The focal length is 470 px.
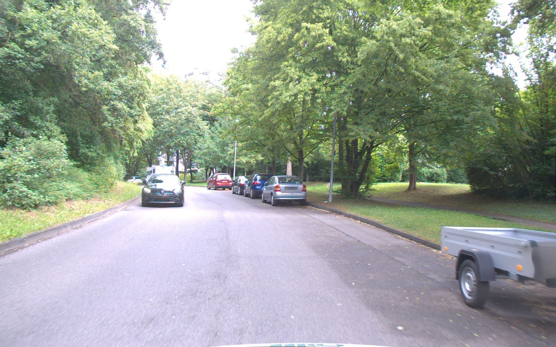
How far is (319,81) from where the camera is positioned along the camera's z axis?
65.5 feet

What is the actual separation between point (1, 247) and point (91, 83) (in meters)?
10.9

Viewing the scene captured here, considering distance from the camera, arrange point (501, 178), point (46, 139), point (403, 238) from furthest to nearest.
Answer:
point (501, 178) > point (46, 139) > point (403, 238)

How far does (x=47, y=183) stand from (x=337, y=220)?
9.10m

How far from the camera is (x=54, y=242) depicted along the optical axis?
997 cm

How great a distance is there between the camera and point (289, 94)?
1813 cm

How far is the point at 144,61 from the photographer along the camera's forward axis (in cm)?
2173

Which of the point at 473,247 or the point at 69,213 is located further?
the point at 69,213

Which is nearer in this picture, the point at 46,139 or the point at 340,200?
the point at 46,139

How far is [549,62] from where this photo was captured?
72.8 feet

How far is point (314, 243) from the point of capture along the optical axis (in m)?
10.4

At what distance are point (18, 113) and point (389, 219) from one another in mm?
12030

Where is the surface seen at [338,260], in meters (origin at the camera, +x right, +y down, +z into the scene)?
(1.00, 1.54, 8.42)

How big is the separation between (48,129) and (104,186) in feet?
25.8

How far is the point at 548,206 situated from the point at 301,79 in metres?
11.9

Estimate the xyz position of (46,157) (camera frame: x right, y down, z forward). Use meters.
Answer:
(-7.86, -0.42, 15.55)

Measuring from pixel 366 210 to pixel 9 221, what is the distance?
10.9 m

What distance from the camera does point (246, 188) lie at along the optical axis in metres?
31.0

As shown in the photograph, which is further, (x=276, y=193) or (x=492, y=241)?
(x=276, y=193)

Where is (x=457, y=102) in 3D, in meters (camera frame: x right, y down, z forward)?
(6.89, -2.58, 18.45)

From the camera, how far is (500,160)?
23.5m

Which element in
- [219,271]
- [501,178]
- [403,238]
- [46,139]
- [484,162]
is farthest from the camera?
[501,178]

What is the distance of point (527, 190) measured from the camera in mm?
24960
